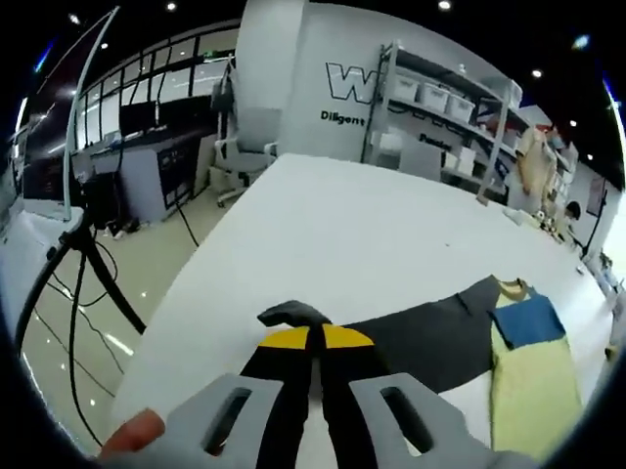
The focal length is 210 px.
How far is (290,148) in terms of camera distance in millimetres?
2377

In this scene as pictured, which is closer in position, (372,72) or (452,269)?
(452,269)

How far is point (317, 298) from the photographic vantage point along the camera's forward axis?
0.255m

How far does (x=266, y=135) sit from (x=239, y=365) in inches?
82.45

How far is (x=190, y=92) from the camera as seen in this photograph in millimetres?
2205

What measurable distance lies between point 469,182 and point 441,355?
2.946 metres

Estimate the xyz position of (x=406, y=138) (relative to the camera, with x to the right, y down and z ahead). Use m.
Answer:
(0.787, -0.851, 1.577)

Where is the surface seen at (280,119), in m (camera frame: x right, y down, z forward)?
(-0.366, -1.126, 1.795)

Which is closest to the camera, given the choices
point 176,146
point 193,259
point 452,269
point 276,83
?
point 193,259

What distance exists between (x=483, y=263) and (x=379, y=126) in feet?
5.568

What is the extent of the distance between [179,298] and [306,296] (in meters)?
0.168

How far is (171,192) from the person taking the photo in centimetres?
153.0

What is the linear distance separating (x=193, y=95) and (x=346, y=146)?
2.545 m

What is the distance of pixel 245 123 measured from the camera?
1816mm

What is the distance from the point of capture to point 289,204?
458mm

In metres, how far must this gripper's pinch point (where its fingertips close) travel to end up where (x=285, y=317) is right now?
0.025

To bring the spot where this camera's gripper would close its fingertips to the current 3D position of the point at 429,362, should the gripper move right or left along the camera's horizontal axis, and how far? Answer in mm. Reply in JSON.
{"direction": "right", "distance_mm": 131}

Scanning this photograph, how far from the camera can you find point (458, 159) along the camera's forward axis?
6.080ft

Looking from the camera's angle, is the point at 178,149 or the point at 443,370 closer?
the point at 443,370

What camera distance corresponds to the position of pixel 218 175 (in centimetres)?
206.4

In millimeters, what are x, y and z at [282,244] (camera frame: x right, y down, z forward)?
(-58, 17, 338)

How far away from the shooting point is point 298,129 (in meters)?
2.260

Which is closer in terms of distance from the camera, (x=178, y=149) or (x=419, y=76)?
(x=178, y=149)

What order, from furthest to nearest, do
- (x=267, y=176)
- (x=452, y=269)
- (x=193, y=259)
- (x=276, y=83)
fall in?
(x=276, y=83) → (x=267, y=176) → (x=452, y=269) → (x=193, y=259)

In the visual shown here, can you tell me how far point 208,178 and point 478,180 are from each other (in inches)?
124.18

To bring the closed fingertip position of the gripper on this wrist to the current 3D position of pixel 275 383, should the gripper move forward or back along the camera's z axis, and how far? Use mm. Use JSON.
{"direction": "back", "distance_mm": 70}

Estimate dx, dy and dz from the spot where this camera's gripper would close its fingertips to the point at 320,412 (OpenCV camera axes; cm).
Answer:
(0.5, 11.2, 1.2)
